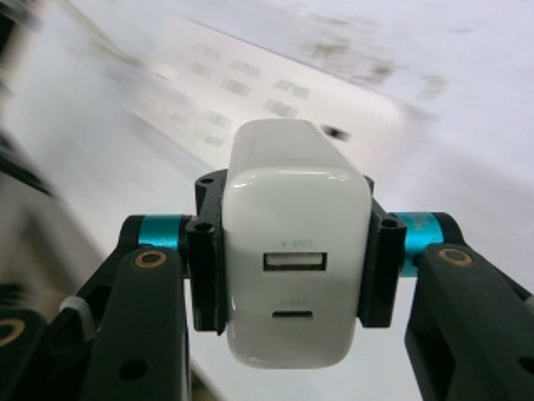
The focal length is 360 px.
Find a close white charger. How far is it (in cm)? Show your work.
Pixel: (297, 201)
Opposite edges: (224, 243), (366, 243)
Span in pixels = 366 - 224 = 142 px
True span ~ 3.2 cm
Distance = focal length * true span / span in pixels = 360 * 3.2 / 142 = 8.1 cm
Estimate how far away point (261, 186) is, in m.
0.08
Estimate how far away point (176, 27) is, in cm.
28.9
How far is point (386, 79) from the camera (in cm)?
22.1
